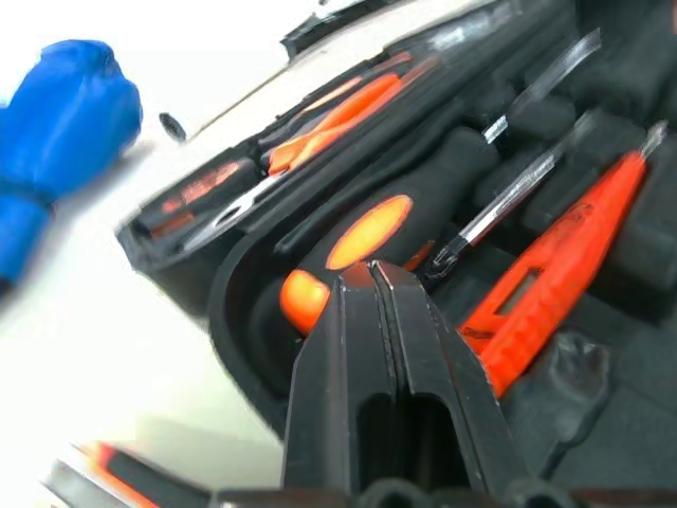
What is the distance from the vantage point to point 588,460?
0.091 metres

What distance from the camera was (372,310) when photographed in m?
0.070

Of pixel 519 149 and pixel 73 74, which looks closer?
pixel 519 149

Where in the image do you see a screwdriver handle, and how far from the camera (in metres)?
(371,228), 0.117 metres

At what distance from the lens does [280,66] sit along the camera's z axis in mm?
292

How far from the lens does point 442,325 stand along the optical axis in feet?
0.224

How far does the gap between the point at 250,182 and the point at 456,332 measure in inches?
4.22

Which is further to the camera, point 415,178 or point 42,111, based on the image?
point 42,111

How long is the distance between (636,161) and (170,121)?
0.753 feet

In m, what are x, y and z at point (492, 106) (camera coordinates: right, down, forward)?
(0.052, -0.051, 0.141)

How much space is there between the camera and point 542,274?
99 millimetres

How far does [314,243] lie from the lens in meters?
0.120

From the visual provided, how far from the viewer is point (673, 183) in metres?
0.113

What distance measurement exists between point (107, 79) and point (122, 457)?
209 mm

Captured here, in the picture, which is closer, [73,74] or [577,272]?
[577,272]

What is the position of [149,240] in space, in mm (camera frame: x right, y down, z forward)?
(-58, -4, 129)

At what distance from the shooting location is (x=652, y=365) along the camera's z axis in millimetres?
102

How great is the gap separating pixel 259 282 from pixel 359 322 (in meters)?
0.053
